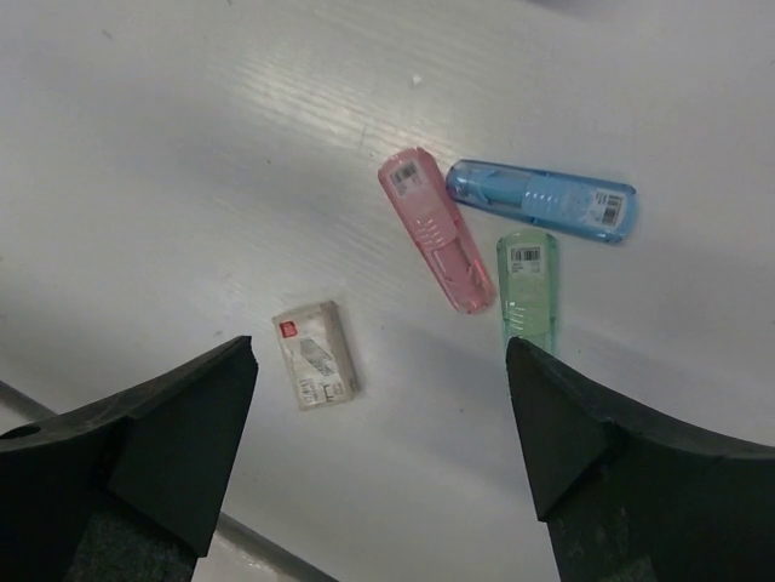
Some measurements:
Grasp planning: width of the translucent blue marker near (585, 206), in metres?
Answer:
0.024
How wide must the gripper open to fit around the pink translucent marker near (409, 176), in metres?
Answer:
0.025
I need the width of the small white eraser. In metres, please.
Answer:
0.033
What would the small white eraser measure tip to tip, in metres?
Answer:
0.053
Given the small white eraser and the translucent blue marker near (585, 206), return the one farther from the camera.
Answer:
small white eraser
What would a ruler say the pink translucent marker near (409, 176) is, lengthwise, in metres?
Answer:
0.086
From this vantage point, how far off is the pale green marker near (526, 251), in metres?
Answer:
0.219
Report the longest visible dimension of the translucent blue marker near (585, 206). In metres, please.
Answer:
0.085
